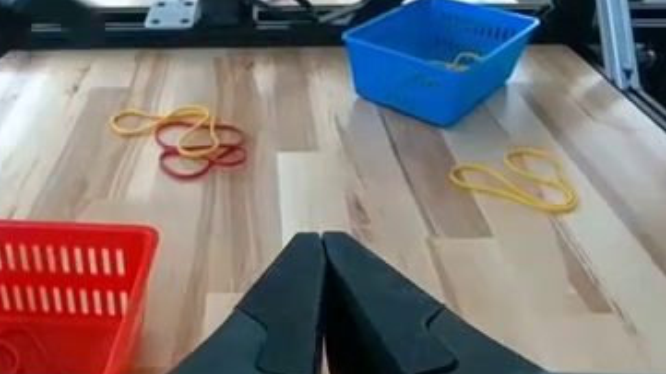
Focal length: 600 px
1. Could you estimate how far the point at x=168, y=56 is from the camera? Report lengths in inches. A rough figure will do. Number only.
23
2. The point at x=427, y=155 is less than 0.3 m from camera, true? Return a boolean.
False
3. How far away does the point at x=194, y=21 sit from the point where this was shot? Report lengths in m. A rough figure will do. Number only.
0.60
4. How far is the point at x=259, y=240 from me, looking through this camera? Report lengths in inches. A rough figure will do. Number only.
15
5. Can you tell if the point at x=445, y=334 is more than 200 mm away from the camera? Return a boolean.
False
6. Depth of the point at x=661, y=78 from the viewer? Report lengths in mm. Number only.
677
